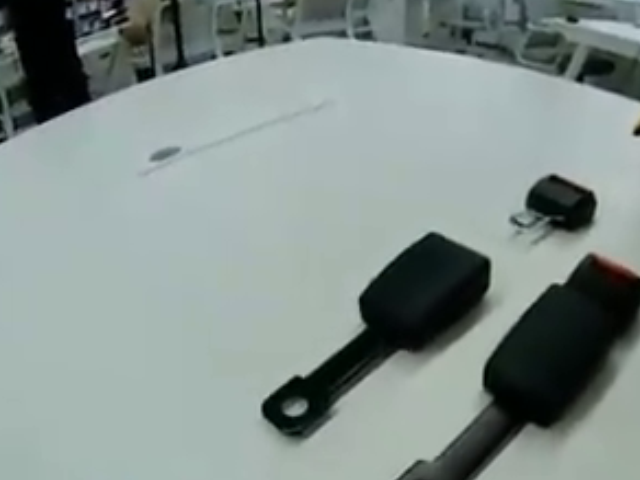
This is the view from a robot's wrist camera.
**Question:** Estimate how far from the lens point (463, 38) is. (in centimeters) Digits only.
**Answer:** 335.7

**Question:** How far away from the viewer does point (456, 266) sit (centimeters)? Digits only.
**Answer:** 26.6

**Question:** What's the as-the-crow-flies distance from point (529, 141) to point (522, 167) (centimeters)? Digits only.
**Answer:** 7.5

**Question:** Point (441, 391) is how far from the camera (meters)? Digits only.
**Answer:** 0.228

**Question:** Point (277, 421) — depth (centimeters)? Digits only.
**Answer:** 21.7

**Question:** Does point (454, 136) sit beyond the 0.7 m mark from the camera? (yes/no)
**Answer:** No

